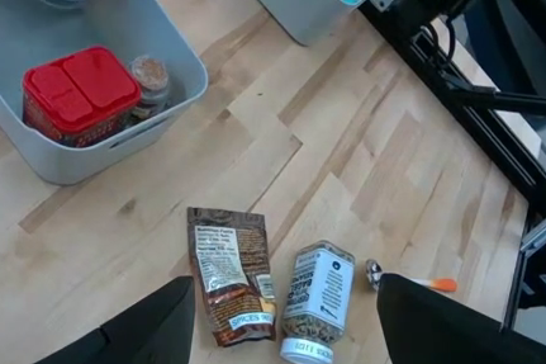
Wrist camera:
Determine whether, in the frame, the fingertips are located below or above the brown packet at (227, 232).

below

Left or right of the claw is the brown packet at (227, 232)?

left

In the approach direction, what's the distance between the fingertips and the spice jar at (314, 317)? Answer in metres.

0.201 metres

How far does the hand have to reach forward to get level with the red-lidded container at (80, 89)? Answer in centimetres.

17.7 centimetres

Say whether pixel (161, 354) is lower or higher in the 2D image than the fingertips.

lower

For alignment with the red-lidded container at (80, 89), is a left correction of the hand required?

yes

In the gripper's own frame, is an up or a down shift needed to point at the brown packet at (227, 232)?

down

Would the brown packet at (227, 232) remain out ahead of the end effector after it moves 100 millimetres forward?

yes

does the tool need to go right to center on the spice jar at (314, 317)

yes

